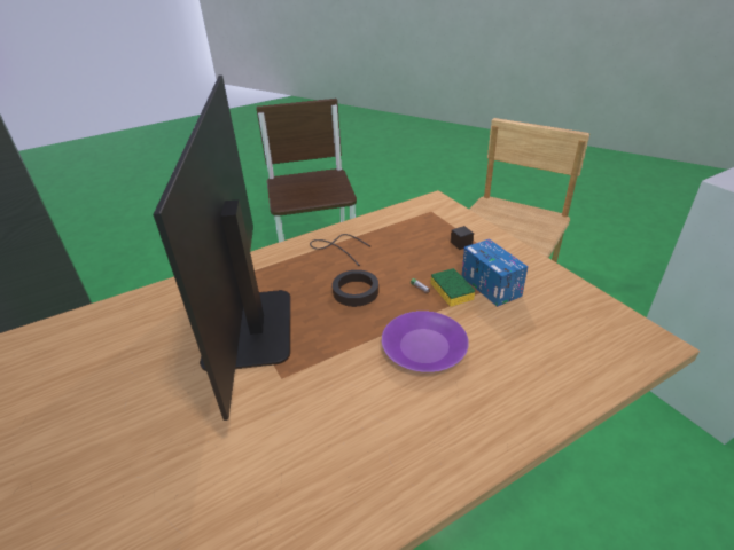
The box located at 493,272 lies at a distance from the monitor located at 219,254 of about 0.541 metres.
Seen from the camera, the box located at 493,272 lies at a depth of 0.995 metres.
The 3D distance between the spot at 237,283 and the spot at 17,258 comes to 1.387 metres.
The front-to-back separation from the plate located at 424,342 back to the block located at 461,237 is 0.235 metres.
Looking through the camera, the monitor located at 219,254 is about 0.776 metres away.
